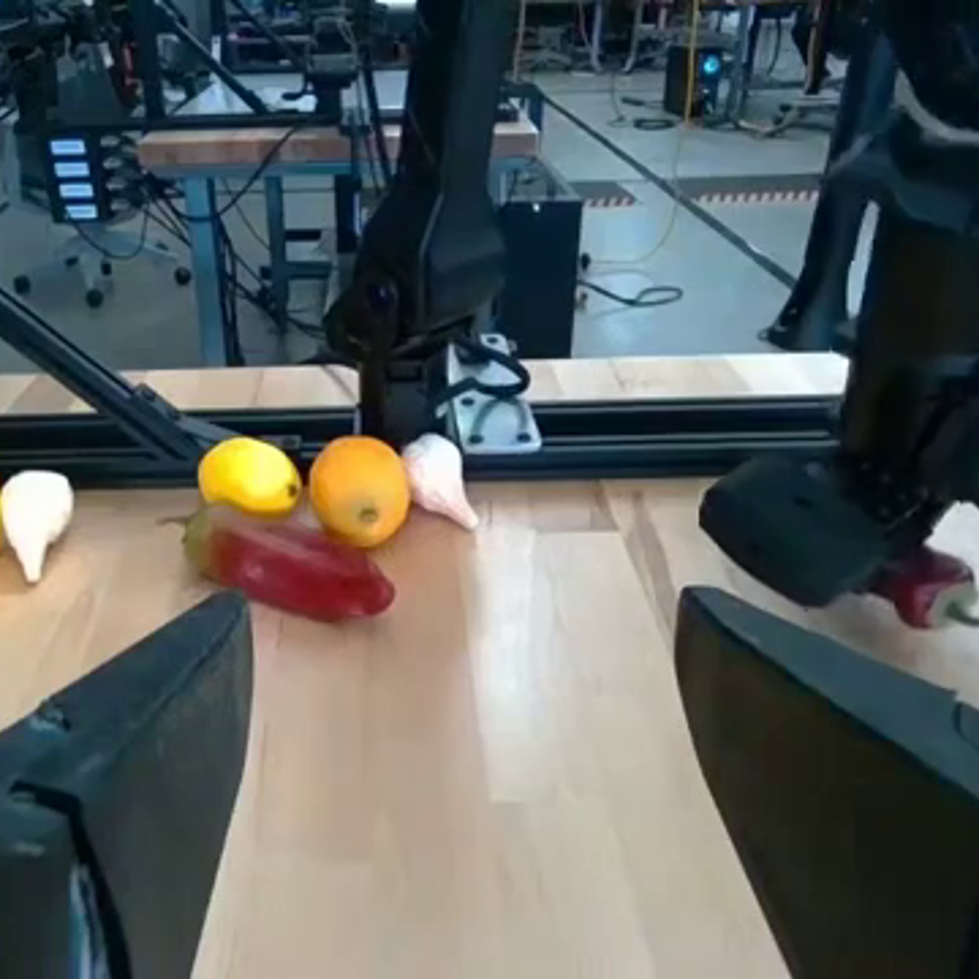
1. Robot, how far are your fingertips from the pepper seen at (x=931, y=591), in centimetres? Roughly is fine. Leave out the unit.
40
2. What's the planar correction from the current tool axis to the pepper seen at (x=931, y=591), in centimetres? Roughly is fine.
right 26, down 14
